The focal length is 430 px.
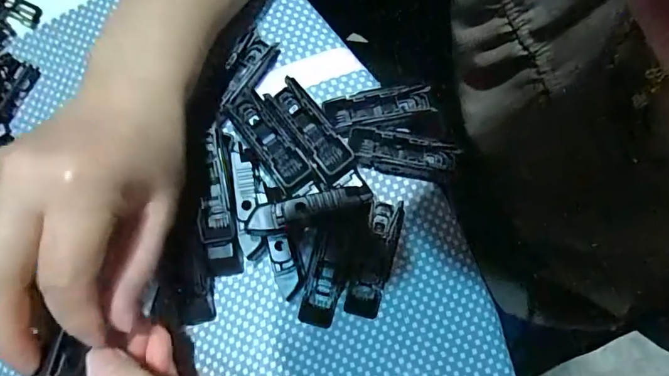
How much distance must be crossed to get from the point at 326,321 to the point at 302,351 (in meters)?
0.024

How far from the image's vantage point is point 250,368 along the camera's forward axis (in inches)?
9.72

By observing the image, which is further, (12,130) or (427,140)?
(12,130)

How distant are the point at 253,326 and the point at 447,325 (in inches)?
4.37

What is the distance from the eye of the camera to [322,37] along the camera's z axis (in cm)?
27.9

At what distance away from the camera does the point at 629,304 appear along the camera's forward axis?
260mm

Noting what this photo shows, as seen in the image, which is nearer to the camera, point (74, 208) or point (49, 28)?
point (74, 208)

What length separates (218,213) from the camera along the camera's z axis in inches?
9.74

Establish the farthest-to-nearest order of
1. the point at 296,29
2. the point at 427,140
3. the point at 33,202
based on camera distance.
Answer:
the point at 296,29 → the point at 427,140 → the point at 33,202

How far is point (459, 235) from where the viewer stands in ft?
0.830

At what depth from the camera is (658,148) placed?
0.733 feet

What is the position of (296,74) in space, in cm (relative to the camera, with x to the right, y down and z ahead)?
(-2.4, -7.3, 28.0)

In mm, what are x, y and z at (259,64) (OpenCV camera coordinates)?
(-46, -76, 265)

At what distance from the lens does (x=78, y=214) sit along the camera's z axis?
159 mm

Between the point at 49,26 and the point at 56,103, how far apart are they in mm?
56

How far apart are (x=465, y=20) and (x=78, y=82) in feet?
0.824

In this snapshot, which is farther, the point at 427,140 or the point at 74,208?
the point at 427,140

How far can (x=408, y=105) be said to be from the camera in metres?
0.268

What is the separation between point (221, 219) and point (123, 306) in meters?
0.072

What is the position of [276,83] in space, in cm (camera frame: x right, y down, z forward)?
(-3.8, -6.8, 28.0)

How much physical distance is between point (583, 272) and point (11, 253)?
0.299m

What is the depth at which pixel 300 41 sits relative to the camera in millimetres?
277

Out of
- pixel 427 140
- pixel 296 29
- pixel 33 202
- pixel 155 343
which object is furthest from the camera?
pixel 296 29
